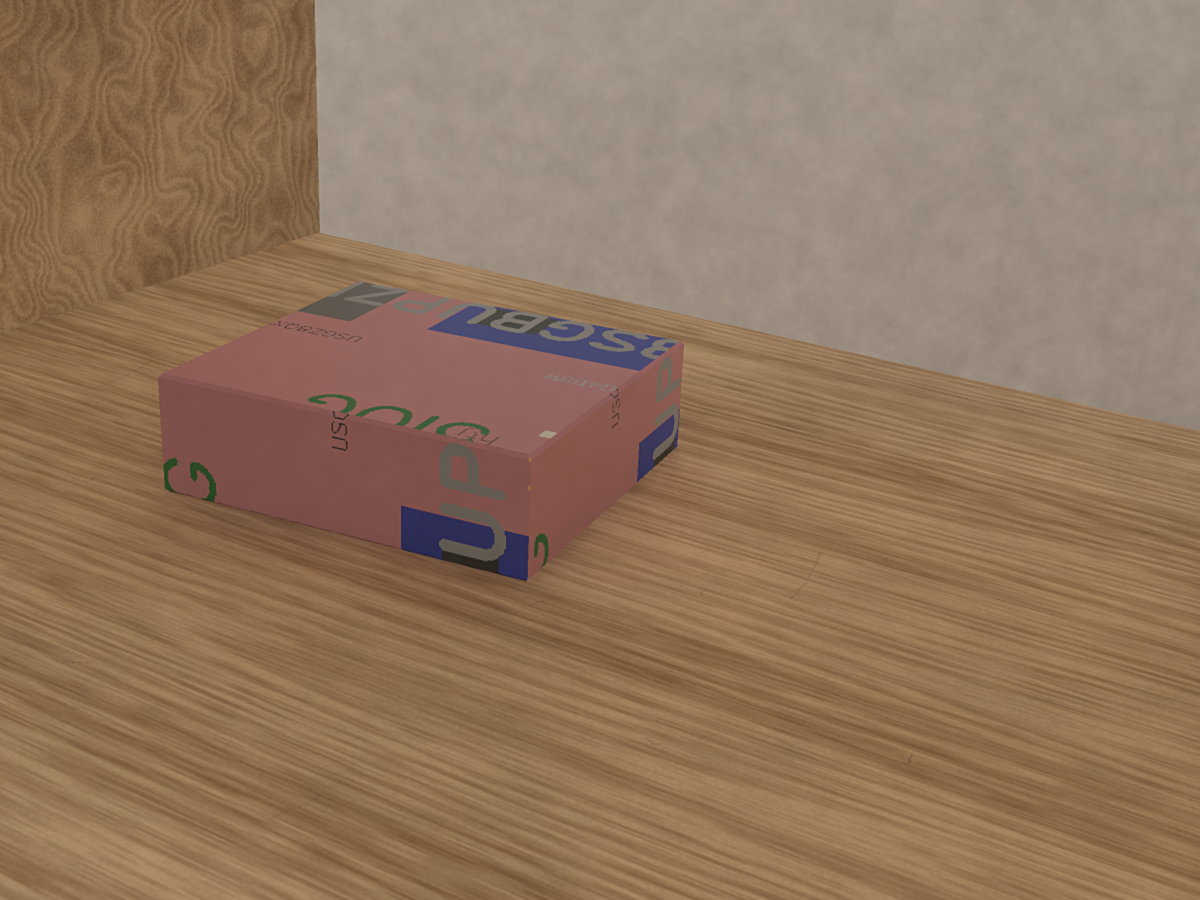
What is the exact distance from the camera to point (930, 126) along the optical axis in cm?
300.6

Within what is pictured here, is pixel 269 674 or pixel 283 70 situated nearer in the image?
pixel 269 674

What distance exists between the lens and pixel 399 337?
374 millimetres

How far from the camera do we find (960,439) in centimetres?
40.5

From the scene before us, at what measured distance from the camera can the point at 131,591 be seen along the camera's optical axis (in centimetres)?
31.5

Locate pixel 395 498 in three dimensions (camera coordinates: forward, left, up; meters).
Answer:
(0.331, 0.041, -0.010)

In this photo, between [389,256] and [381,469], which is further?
[389,256]

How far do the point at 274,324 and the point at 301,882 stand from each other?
17.0cm

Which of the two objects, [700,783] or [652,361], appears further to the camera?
[652,361]

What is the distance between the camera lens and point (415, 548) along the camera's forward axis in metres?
0.333

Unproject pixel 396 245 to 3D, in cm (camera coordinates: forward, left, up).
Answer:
(311.8, 38.1, 38.3)

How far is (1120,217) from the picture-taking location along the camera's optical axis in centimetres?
306.2

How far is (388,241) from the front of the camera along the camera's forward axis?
3.115 meters

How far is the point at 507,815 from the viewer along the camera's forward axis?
25.4 cm

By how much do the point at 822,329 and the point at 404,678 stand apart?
2.919 metres

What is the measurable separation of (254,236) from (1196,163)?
280.4 cm

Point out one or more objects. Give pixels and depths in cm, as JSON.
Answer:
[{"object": "box", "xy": [424, 424], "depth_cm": 32.7}]

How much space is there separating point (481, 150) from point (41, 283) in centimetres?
264.0
